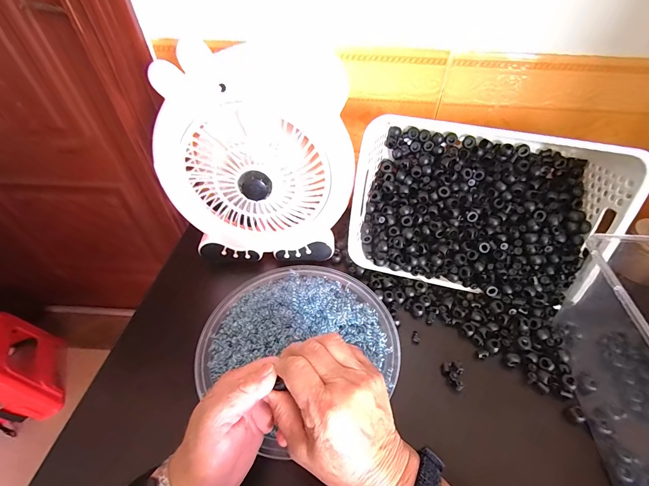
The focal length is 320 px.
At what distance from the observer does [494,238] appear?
0.43 m

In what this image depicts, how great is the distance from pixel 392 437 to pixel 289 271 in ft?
0.86

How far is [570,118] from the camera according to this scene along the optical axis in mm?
439

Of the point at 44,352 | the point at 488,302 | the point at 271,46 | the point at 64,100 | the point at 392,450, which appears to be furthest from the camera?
the point at 44,352

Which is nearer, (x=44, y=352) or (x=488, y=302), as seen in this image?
(x=488, y=302)

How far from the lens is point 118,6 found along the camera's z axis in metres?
0.39

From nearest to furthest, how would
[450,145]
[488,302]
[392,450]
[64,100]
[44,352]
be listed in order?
[392,450] → [488,302] → [450,145] → [64,100] → [44,352]

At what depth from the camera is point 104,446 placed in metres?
0.38

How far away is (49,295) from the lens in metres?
1.41

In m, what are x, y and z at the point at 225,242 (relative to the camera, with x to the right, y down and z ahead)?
(-0.145, 0.000, 0.471)

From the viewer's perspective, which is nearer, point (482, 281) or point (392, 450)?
point (392, 450)

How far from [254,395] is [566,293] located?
1.298 ft

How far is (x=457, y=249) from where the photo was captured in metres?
0.43

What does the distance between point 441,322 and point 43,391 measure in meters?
1.28

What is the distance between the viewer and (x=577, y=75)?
1.315 feet

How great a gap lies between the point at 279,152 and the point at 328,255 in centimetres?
16.9

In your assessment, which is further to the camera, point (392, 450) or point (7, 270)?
point (7, 270)

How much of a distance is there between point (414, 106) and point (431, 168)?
3.53 inches

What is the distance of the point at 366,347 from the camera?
1.261 ft

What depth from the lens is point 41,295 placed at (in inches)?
54.57

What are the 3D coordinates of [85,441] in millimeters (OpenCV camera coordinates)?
(-270, 226, 358)

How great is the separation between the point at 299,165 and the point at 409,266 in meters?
0.20

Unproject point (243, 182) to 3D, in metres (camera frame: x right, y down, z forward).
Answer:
(-0.098, -0.073, 0.393)
